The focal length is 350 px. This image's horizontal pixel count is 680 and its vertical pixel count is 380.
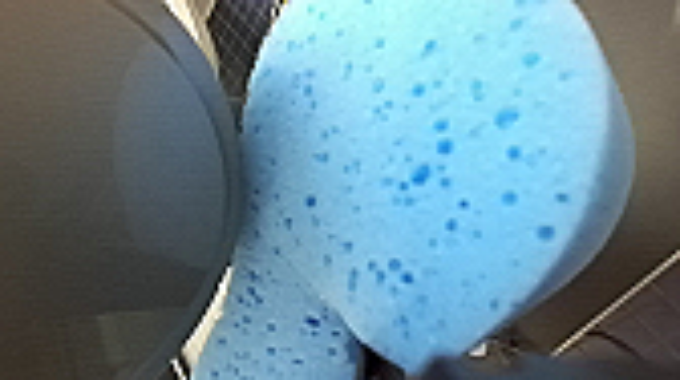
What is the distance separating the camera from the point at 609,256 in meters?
0.356

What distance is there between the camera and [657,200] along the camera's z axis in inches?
13.14

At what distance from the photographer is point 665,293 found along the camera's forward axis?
1.670 ft

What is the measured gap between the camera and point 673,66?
0.322m

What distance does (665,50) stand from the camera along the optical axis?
324 mm

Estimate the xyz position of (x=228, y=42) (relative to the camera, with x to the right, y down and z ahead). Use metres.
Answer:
(-0.310, -0.461, 1.076)

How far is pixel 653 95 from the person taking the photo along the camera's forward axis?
0.330m

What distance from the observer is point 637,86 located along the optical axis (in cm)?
33.5

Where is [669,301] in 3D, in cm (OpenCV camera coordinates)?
(49.2, 15.7, 50.7)

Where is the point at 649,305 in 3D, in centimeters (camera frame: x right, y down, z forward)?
(47.5, 16.7, 52.1)

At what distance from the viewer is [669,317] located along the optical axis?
20.02 inches

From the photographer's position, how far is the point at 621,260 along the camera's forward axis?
35.3 centimetres
